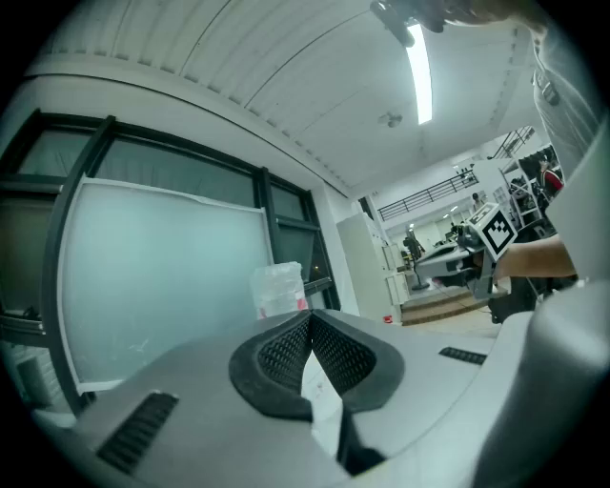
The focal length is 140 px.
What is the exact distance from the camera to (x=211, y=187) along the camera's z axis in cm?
113.6

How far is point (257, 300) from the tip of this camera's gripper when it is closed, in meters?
0.655

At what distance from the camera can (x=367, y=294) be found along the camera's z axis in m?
1.718

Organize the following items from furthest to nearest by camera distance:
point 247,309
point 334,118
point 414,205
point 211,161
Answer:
point 414,205
point 334,118
point 211,161
point 247,309

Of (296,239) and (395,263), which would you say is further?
(395,263)

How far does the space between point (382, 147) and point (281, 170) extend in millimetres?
1719

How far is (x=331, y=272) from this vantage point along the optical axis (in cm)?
202.0

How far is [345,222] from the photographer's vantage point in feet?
6.447

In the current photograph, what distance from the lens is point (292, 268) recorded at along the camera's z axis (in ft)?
2.418

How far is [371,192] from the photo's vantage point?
9.619 feet

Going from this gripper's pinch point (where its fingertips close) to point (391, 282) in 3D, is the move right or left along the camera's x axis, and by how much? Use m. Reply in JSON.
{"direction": "right", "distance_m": 1.163}

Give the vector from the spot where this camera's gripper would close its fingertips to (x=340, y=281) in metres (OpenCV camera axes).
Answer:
(0.460, 0.505, 1.819)

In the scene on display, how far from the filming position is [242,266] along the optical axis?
1108 millimetres

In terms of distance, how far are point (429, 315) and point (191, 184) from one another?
3.395 metres

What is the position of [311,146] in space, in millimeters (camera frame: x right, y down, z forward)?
(57, -1321, 1781)

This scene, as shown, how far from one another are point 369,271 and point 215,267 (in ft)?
5.477

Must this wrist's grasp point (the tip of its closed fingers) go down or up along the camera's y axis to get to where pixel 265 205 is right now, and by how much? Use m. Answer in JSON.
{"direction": "up", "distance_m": 0.439}

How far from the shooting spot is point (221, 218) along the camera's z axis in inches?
42.11

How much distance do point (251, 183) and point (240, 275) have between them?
3.597ft

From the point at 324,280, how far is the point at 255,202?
1309mm

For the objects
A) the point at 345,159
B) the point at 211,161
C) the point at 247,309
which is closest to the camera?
the point at 247,309

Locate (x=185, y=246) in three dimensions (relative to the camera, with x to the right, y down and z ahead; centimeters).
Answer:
(-80.6, 3.2, 78.8)

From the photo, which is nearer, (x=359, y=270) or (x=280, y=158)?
(x=280, y=158)

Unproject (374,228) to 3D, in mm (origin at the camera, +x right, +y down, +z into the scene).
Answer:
(1029, -204, 2088)

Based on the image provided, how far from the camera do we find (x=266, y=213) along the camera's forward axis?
1.454 m

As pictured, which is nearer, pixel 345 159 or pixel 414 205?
pixel 345 159

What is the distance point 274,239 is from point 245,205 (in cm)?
49.5
